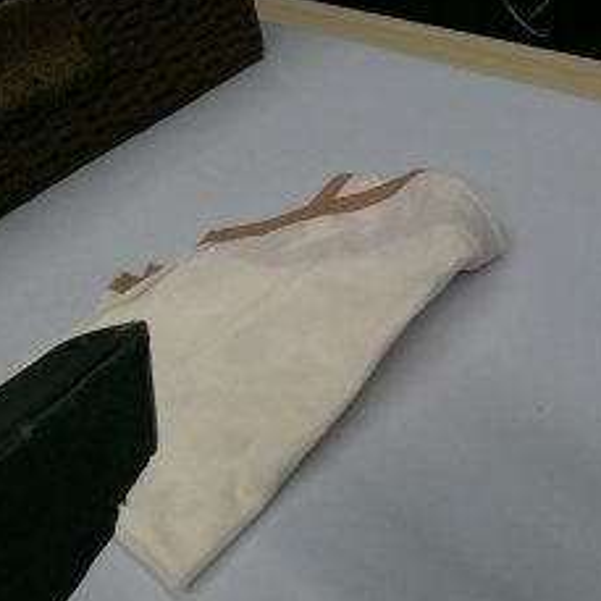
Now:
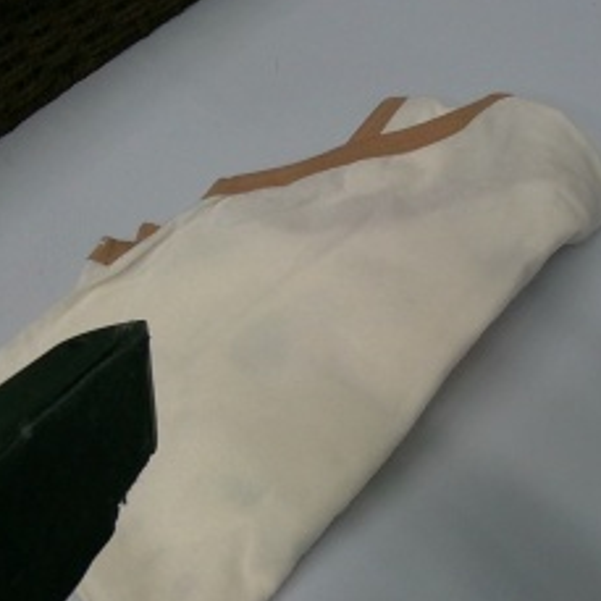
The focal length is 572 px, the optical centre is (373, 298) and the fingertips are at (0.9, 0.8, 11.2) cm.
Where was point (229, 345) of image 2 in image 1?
[222, 345]
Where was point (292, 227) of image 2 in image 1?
[269, 262]
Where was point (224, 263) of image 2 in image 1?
[216, 289]
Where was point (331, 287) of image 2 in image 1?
[299, 301]
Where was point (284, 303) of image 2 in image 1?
[264, 314]
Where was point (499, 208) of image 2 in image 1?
[420, 243]
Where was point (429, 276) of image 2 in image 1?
[371, 290]
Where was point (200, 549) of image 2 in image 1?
[205, 483]
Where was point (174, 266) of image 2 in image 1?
[176, 292]
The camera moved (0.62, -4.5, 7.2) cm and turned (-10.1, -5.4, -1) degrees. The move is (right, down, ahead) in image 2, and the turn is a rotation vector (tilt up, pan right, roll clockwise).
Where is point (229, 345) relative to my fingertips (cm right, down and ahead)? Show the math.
In image 1: (222, 345)
Lens distortion: small
Corrected for the turn = (222, 345) rotated by (10.1, 5.4, 1) degrees = (278, 242)
Shift in y = 242 - 345 = -103 px
Pixels from centre = 242 - 298 = -56 px
Depth = (focal length × move down - pixels from centre × move ahead) / shift = (572 × (-4.5) - (-56) × 7.2) / (-103) = (-2574 - (-403.2)) / (-103) = -2170.8 / (-103) = 21.1 cm
Right of the camera = (x - centre x) × depth / focal length = (229 - 373) × 21.1 / 572 = -5.3 cm
Down from the camera = (y - centre y) × depth / focal length = (345 - 298) × 21.1 / 572 = 1.7 cm
Offset = (right, down, depth) - fingertips = (-5.3, 1.7, 21.1) - (0.9, 0.8, 11.2) = (-6.2, 0.9, 9.9) cm
Is that point where the fingertips would close? no
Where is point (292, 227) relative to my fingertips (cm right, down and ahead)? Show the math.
In image 1: (269, 262)
Lens distortion: small
Corrected for the turn = (269, 262) rotated by (10.1, 5.4, 1) degrees = (324, 158)
Shift in y = 158 - 227 = -69 px
Pixels from centre = 158 - 298 = -140 px
Depth = (focal length × move down - pixels from centre × move ahead) / shift = (572 × (-4.5) - (-140) × 7.2) / (-69) = (-2574 - (-1008)) / (-69) = -1566 / (-69) = 22.7 cm
Right of the camera = (x - centre x) × depth / focal length = (292 - 373) × 22.7 / 572 = -3.2 cm
Down from the camera = (y - centre y) × depth / focal length = (227 - 298) × 22.7 / 572 = -2.8 cm
Offset = (right, down, depth) - fingertips = (-3.2, -2.8, 22.7) - (0.9, 0.8, 11.2) = (-4.1, -3.6, 11.5) cm
Is that point where the fingertips would close? no
